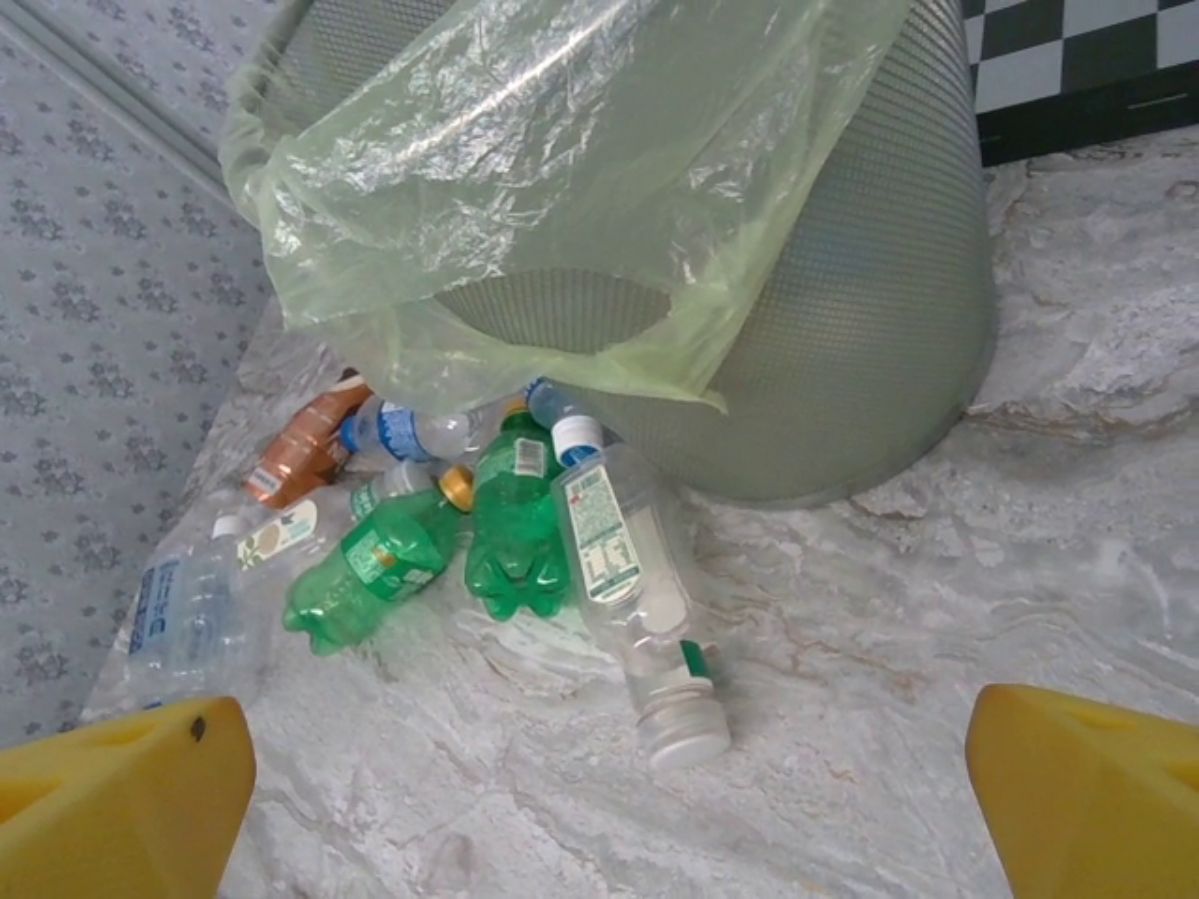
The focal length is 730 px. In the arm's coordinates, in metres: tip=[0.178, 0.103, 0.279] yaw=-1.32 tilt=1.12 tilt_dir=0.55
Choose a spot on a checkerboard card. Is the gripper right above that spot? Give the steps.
Checkerboard card: at (1068, 64)
Going straight down, the gripper lands at: (977, 862)
Gap right in the picture ~ 0.153 m
Gap up in the picture ~ 0.349 m
Picture right, in the arm's axes = (cos(yaw), sin(yaw)) = (cos(-1.32), sin(-1.32)) = (0.248, -0.969)
Picture up, in the arm's axes = (-sin(yaw), cos(yaw)) = (0.969, 0.248)
Move = gap right * picture right + gap up * picture up = 0.153 * (0.248, -0.969) + 0.349 * (0.969, 0.248) = (0.376, -0.062) m
New position = tip + move = (0.178, 0.103) + (0.376, -0.062) = (0.554, 0.041) m
Length of the move = sqrt(0.376**2 + (-0.062)**2) = 0.381 m
Lined up (within 0.02 m)? 0.381 >= 0.02, so no
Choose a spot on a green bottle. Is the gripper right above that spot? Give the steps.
Green bottle: at (401, 544)
Going straight down, the gripper lands at: (977, 862)
Gap right in the picture ~ -0.285 m
Gap up in the picture ~ 0.196 m
Picture right, in the arm's axes = (cos(yaw), sin(yaw)) = (cos(-1.32), sin(-1.32)) = (0.248, -0.969)
Picture up, in the arm's axes = (-sin(yaw), cos(yaw)) = (0.969, 0.248)
Move = gap right * picture right + gap up * picture up = -0.285 * (0.248, -0.969) + 0.196 * (0.969, 0.248) = (0.119, 0.325) m
New position = tip + move = (0.178, 0.103) + (0.119, 0.325) = (0.297, 0.428) m
Length of the move = sqrt(0.119**2 + 0.325**2) = 0.346 m
Lined up (within 0.02 m)? 0.346 >= 0.02, so no
